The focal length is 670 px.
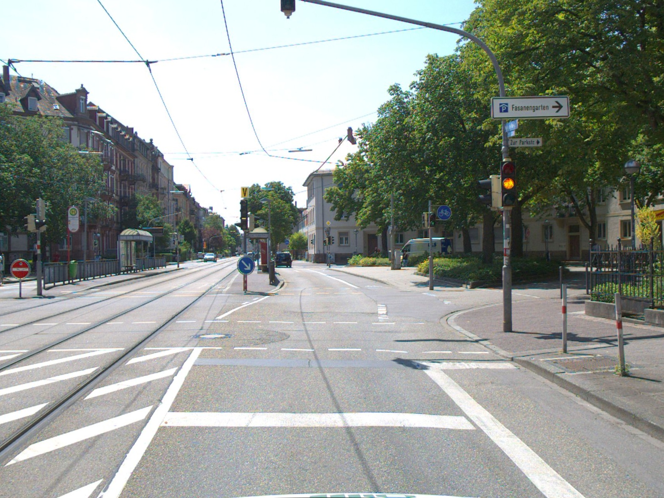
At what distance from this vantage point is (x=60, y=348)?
1084cm

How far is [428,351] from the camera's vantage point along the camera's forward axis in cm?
1069

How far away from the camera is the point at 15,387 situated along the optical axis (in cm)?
753

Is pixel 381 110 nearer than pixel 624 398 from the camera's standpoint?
No

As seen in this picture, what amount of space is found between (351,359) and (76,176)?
5012 centimetres

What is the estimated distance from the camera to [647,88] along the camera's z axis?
21081 millimetres

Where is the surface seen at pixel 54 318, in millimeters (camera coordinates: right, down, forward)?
(-6934, 1650, 16670)

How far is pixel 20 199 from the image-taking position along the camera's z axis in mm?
47710

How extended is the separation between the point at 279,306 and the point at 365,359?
10481mm

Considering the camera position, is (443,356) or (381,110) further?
(381,110)

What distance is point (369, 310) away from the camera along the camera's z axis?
18.7 meters

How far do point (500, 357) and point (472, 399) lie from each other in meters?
3.18

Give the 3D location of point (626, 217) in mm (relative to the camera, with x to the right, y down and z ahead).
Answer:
(25030, -2580, 57066)

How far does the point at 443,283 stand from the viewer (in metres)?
32.1

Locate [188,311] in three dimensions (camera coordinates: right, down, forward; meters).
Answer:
(-3.97, 1.65, 18.52)

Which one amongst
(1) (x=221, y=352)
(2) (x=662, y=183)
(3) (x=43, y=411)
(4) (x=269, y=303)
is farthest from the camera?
(2) (x=662, y=183)

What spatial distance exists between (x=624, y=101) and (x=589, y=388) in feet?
49.3

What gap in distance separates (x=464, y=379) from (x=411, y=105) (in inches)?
1038

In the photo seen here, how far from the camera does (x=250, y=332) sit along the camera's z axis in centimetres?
1284

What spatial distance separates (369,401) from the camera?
7.05 m

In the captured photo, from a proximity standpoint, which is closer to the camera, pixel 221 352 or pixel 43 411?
pixel 43 411

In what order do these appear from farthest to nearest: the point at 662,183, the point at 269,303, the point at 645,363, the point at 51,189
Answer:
the point at 51,189, the point at 662,183, the point at 269,303, the point at 645,363

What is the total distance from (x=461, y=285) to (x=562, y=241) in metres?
38.6
